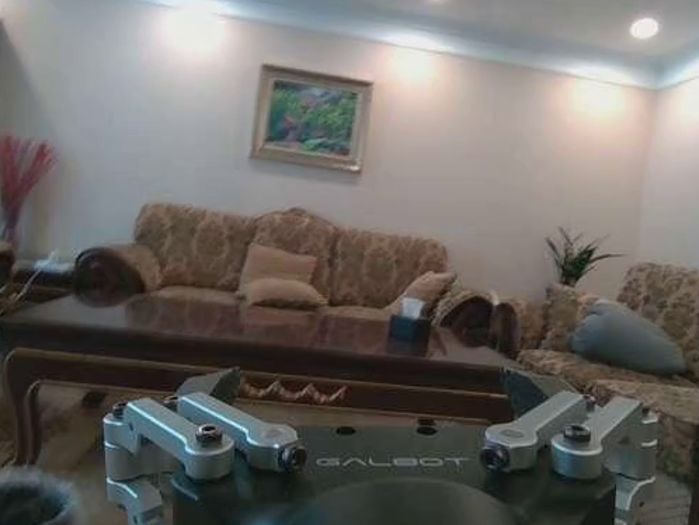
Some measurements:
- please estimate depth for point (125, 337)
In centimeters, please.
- approx. 169.4 centimeters
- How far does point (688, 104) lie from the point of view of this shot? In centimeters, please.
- approx. 385.3 centimeters
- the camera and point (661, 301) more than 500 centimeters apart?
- no
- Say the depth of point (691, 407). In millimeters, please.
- approx. 1828 millimeters
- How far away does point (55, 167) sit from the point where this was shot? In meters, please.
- approx. 3.650 meters
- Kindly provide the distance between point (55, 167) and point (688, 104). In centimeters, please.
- approx. 440.9 centimeters
